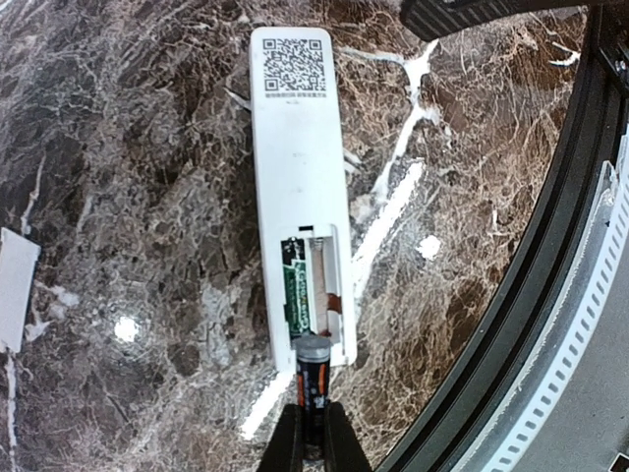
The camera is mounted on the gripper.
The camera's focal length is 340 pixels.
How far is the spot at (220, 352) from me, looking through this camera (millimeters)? 147mm.
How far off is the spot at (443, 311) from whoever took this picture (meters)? 0.169m.
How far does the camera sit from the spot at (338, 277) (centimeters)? 13.7cm.
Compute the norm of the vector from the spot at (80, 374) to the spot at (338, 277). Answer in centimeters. 13.7cm.
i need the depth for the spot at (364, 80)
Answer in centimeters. 15.6cm.
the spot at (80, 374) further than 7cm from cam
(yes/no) Yes.
